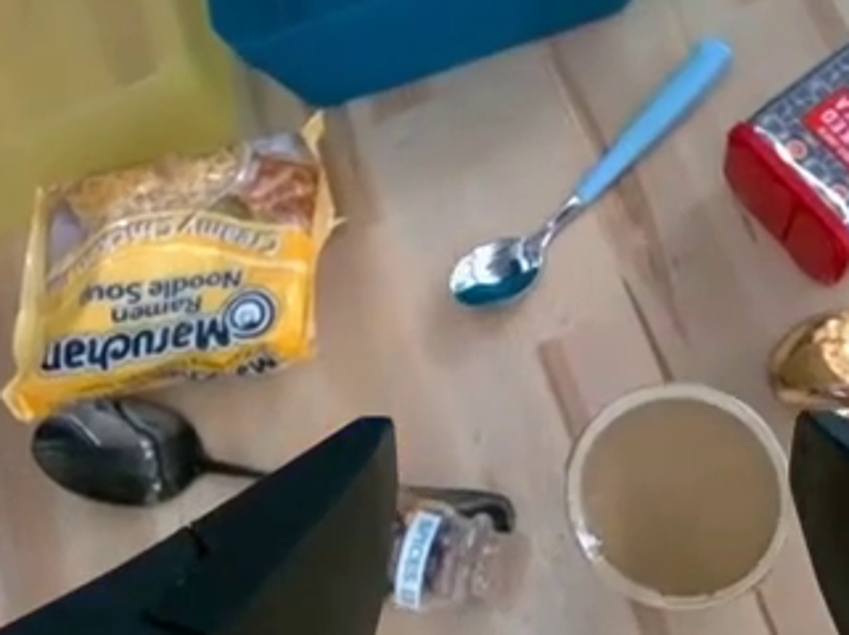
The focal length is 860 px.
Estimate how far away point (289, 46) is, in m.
0.347
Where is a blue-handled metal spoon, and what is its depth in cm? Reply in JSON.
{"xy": [651, 123], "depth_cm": 36.2}
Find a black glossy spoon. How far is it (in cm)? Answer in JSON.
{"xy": [122, 451], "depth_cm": 34.7}
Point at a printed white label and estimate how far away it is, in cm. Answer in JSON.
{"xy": [416, 559], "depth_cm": 30.2}
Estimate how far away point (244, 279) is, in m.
0.340
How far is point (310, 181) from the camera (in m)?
0.362
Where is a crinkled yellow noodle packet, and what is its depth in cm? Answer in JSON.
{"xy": [175, 265], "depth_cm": 34.5}
